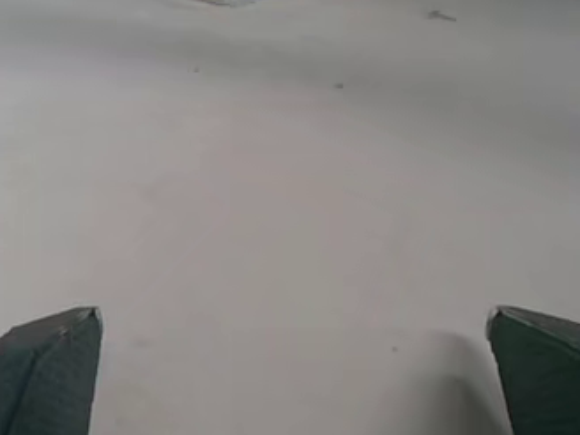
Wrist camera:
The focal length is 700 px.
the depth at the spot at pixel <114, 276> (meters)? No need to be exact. 0.12
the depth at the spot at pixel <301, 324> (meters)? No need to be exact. 0.11
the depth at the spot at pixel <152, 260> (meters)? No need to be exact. 0.13
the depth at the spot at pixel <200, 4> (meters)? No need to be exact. 0.21
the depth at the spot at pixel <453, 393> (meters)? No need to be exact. 0.11
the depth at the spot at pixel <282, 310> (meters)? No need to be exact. 0.12
